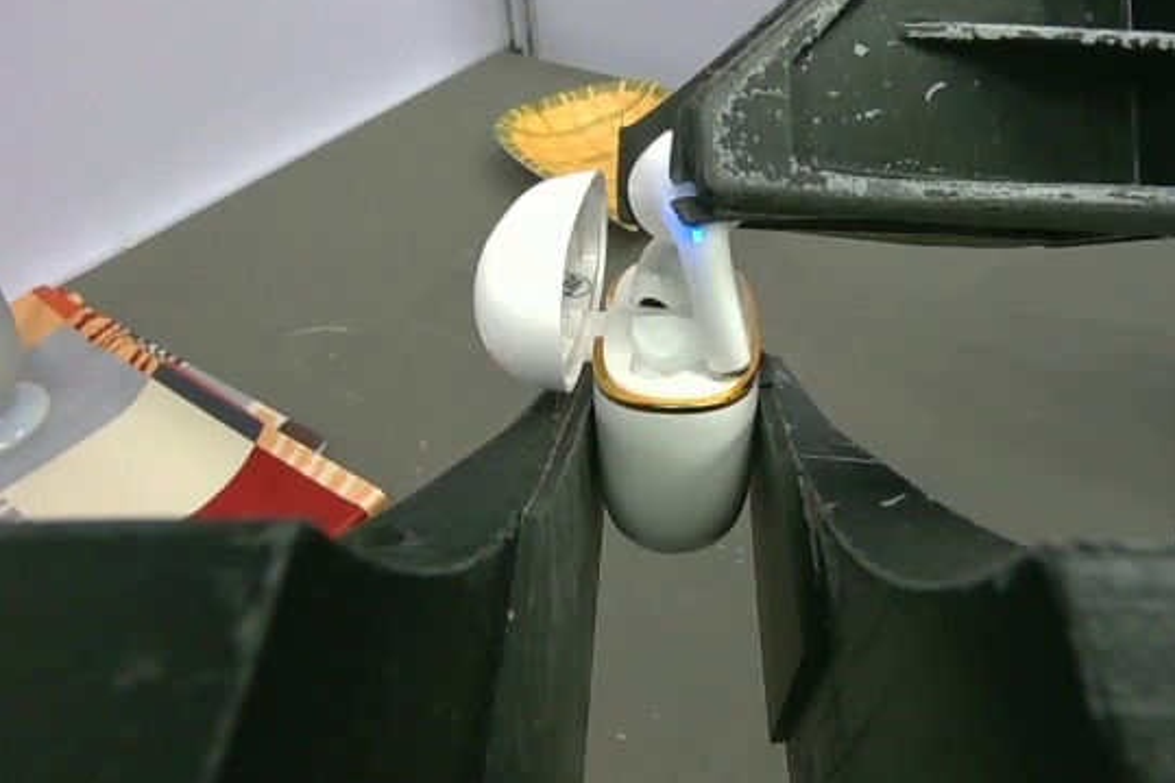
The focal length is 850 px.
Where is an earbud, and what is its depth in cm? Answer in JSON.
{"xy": [707, 245], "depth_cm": 10.4}
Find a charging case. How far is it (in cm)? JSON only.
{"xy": [672, 419], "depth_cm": 10.5}
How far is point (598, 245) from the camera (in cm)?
13.9
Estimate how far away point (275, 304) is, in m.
0.576
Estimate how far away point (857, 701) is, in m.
0.061
